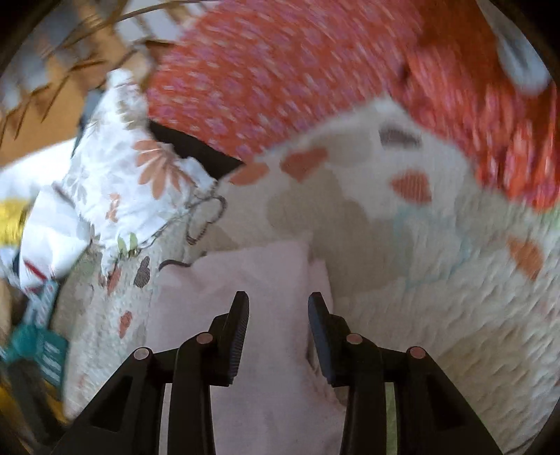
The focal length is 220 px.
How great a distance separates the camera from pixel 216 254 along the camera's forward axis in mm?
270

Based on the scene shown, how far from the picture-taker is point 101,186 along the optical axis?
0.384m

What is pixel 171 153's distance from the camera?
1.336ft

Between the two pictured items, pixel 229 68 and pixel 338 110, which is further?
pixel 338 110

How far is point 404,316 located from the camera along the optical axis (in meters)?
0.154

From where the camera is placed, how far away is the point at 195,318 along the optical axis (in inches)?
7.99

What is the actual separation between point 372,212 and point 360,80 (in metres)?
0.341

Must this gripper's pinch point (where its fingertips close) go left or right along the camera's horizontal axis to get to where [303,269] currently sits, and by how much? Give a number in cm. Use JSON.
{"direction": "right", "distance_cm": 2.5}

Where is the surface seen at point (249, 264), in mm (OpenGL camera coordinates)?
(-30, -26, -236)

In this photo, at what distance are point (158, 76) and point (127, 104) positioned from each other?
9.1cm

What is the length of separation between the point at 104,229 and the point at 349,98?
0.678 meters

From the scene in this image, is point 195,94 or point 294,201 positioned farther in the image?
point 195,94

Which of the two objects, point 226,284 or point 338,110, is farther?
point 338,110

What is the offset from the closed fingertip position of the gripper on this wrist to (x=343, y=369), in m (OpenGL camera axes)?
(0.023, -0.010, 0.064)

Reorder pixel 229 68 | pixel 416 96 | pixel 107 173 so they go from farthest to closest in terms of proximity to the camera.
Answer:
pixel 107 173, pixel 229 68, pixel 416 96

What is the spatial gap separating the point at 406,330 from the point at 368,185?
0.179m

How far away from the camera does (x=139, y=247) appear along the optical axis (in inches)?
17.59

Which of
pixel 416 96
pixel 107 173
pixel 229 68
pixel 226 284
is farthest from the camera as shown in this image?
pixel 107 173

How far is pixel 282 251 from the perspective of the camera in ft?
0.748

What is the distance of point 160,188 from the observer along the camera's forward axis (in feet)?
1.301

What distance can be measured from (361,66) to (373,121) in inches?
5.76

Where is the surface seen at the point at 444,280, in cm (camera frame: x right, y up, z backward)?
(15.3, -3.6, -14.9)

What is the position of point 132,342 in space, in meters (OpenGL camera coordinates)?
(-0.253, -0.178, -0.287)

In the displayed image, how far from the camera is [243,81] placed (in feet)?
1.123

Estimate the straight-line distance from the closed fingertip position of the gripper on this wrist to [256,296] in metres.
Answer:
0.080

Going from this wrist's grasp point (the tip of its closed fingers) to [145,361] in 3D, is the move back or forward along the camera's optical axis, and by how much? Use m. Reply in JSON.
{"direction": "back", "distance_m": 0.069}
